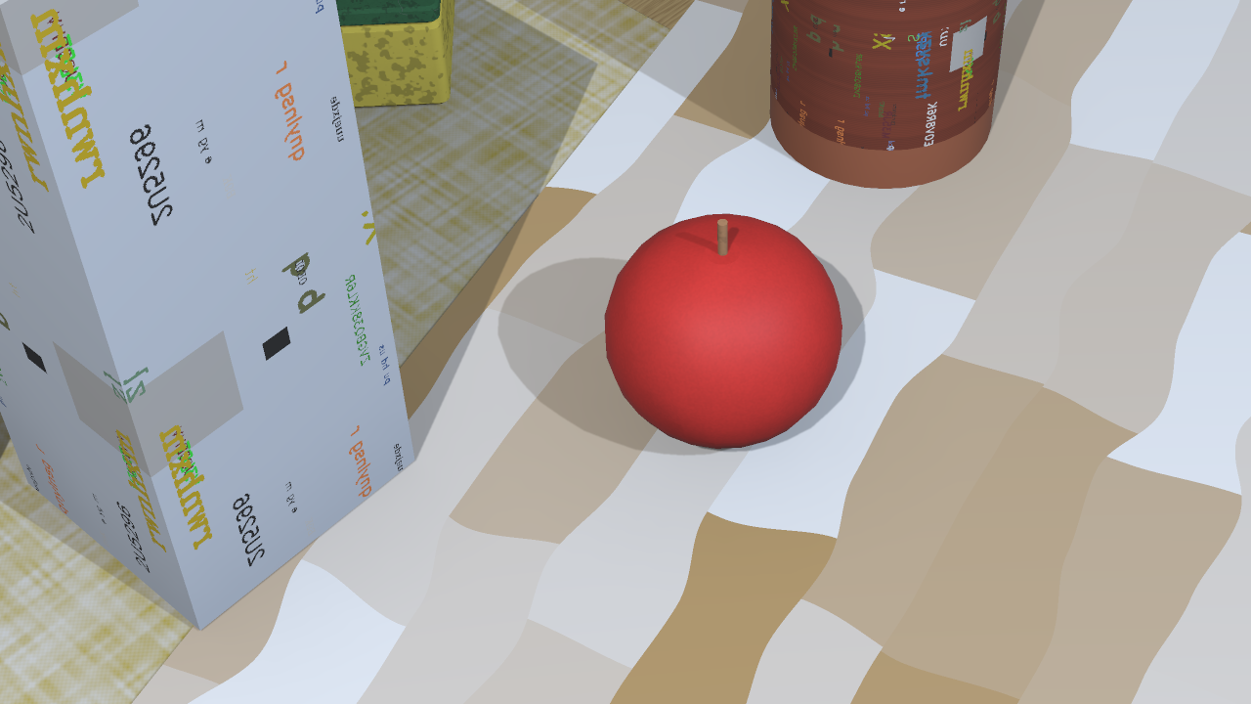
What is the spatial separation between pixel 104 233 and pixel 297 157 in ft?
0.165

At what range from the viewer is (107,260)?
415 millimetres

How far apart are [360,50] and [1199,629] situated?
0.298 metres

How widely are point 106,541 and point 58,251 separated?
0.398 feet

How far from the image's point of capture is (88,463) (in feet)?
1.599

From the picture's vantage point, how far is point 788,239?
0.516 meters

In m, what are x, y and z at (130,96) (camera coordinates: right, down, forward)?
(-0.096, -0.050, 0.398)

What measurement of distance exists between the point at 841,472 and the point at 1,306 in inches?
8.34

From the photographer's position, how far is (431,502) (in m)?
0.528

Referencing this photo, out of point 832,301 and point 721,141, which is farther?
point 721,141

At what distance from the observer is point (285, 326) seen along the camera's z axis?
1.538 ft

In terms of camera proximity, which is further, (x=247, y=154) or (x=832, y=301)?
(x=832, y=301)

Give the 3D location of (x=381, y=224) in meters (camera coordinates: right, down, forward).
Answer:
(-0.072, -0.037, 0.602)

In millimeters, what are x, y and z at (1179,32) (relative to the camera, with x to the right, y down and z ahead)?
(175, -101, 647)

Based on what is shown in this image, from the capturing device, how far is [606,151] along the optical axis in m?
0.619

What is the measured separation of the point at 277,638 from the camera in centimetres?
50.0

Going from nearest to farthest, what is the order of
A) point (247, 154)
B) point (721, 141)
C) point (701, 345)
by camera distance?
point (247, 154) → point (701, 345) → point (721, 141)

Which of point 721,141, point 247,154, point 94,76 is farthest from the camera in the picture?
point 721,141

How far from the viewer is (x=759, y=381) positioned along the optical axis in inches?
19.71

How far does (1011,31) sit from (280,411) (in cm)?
28.8

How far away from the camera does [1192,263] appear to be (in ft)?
1.893
